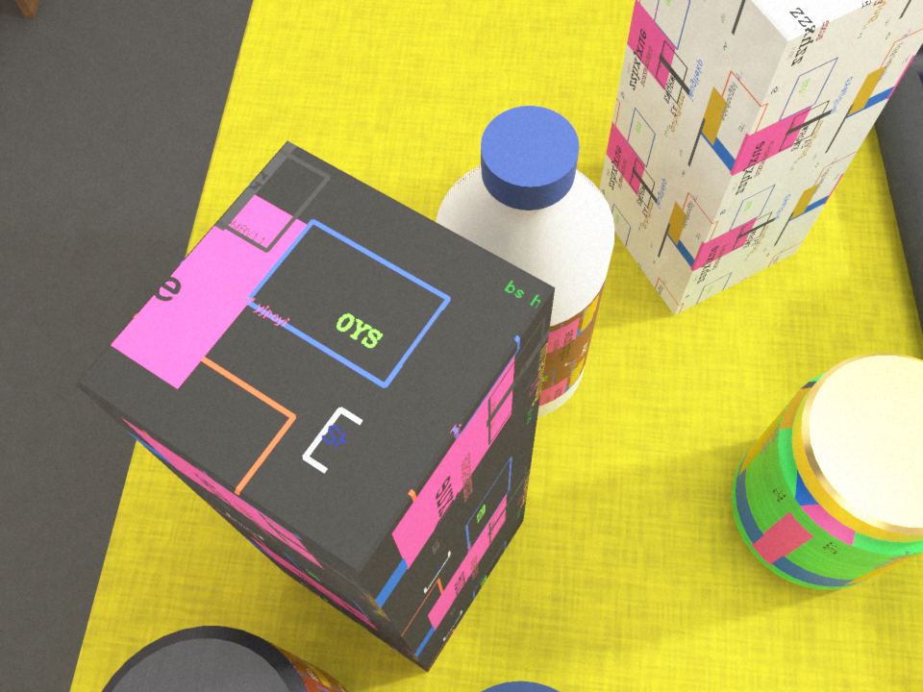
The distance from the camera to pixel (17,109) is 140.3 cm.
Judging by eye, the box located at (344,394) is 19.0 cm from the camera.
From the box located at (344,394) to pixel (287,426) it is 1.3 cm.
Relative to the camera, the jar located at (838,476) sits at a depth of 30.3 cm.
